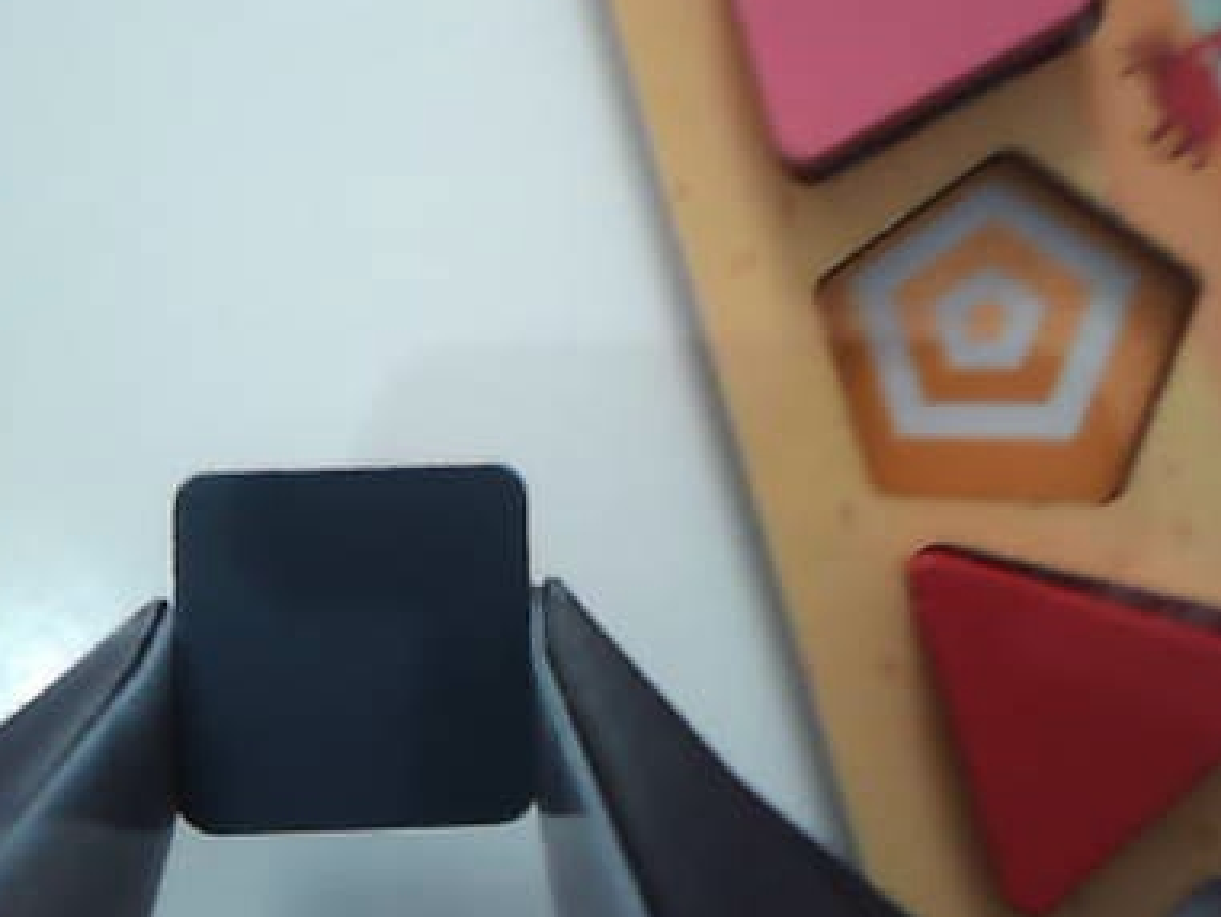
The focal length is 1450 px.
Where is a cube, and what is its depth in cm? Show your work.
Position in the image: (354, 646)
Edges: (347, 472), (357, 828)
Span in the image = √((357 − 347)² + (828 − 472)²) = 356 px
Real span ≈ 3.1 cm
Distance = focal length × real span / span in the image = 1450 × 3.1 / 356 = 12.6 cm
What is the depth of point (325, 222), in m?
0.163
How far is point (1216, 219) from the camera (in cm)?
14.4
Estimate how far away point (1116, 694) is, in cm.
14.0
